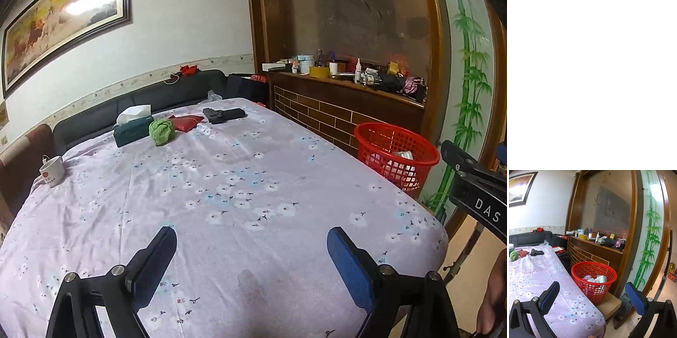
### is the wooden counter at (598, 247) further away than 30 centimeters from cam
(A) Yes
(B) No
(A)

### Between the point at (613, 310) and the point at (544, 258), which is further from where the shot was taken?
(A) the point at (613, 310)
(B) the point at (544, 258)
(B)

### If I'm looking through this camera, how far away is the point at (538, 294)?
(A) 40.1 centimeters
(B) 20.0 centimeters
(B)

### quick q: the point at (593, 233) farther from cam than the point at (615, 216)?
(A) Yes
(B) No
(A)

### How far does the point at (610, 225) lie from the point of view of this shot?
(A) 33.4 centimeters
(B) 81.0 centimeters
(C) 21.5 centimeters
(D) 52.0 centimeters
(B)

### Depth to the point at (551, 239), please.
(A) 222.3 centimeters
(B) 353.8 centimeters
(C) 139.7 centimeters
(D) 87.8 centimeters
(C)

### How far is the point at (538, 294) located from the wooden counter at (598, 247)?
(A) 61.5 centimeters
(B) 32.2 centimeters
(A)

